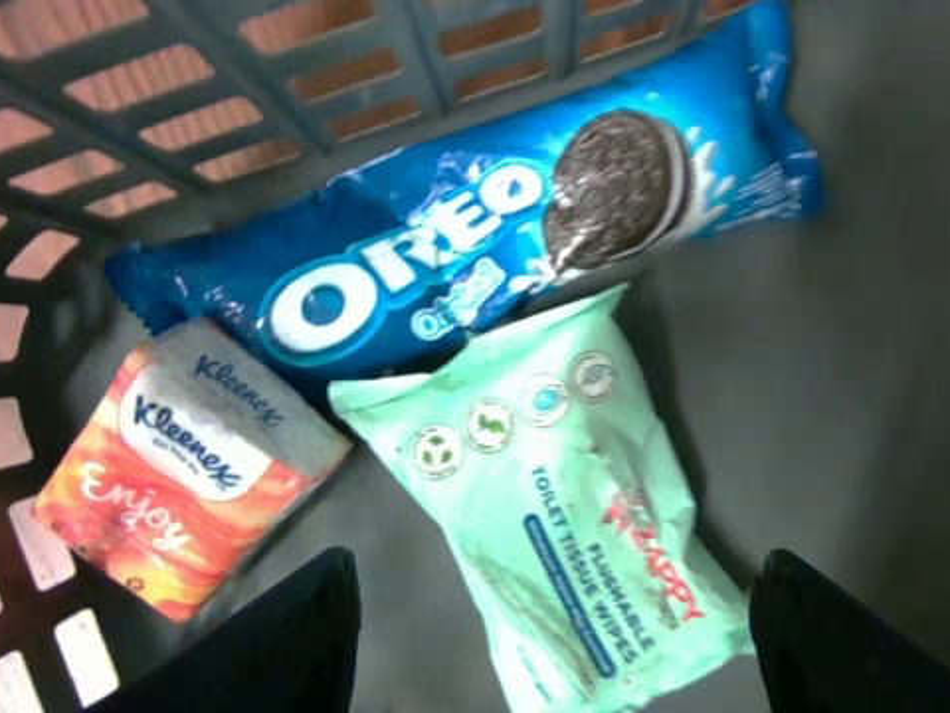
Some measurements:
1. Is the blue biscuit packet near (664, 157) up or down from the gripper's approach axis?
up
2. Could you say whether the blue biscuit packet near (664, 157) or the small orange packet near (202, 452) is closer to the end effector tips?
small orange packet
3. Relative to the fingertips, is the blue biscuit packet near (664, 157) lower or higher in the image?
higher
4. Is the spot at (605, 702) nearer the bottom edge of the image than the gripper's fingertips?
yes
